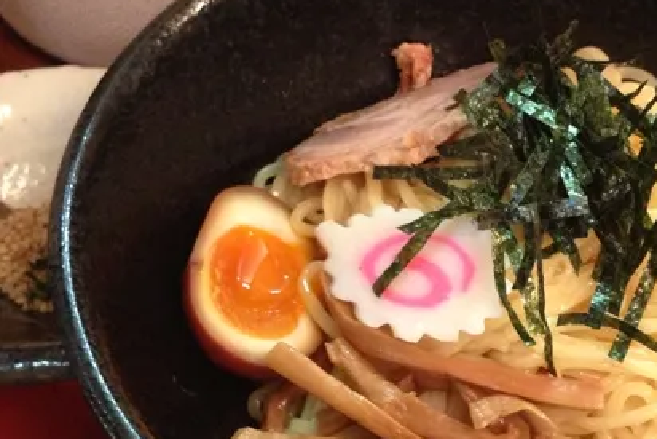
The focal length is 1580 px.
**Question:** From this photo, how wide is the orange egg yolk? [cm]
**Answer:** about 2.8 centimeters

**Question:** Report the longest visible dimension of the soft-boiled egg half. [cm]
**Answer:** about 5.3 centimeters

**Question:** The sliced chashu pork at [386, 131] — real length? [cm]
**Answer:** about 6.7 centimeters

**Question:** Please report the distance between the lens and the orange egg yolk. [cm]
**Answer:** about 44.2 centimeters

